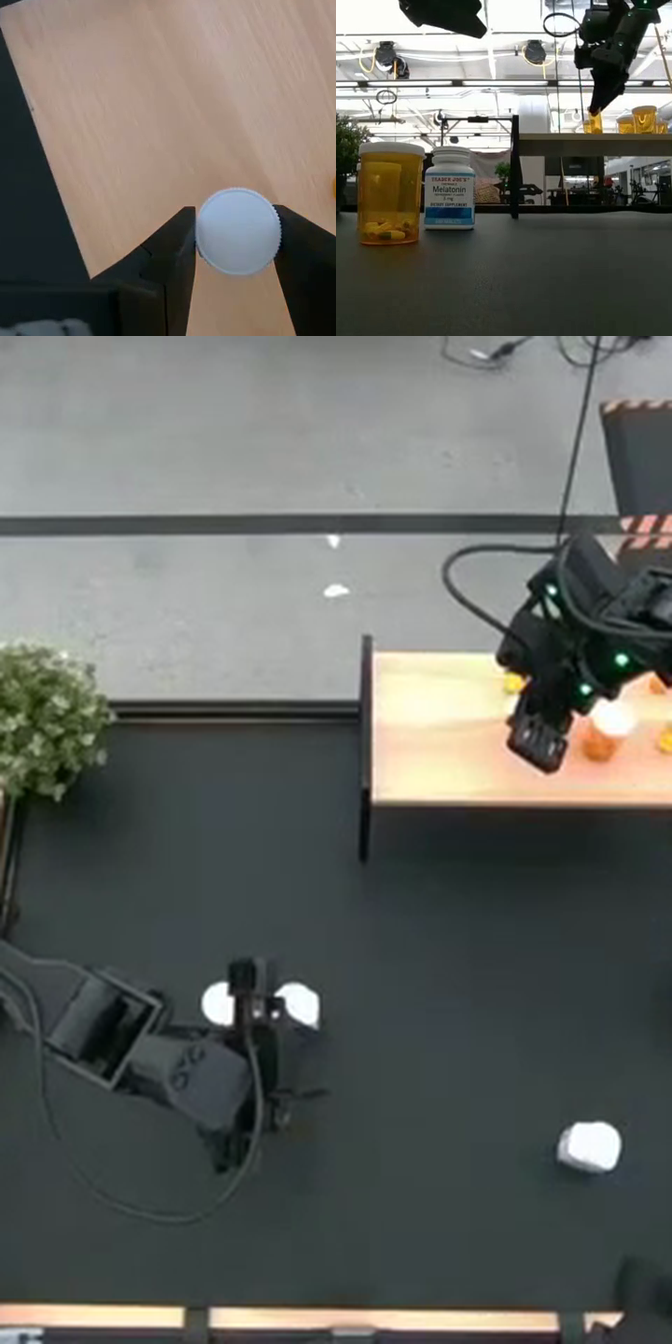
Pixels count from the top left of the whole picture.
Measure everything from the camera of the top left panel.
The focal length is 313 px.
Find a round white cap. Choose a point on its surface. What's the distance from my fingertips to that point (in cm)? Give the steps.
Where the fingertips would meet: at (232, 217), depth: about 10.9 cm
Round white cap: at (238, 231), depth: about 10.2 cm
Ahead = object depth - fingertip depth = 10.2 - 10.9 = -0.7 cm
Right of the fingertips: about 0.1 cm
Down from the fingertips: about 0.4 cm
Total distance = sqrt(ahead^2 + right^2 + down^2) = sqrt((-0.7)^2 + 0.1^2 + 0.4^2) = 0.8 cm
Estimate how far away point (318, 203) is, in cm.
17.1
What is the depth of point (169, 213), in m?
0.17
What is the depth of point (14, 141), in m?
0.19
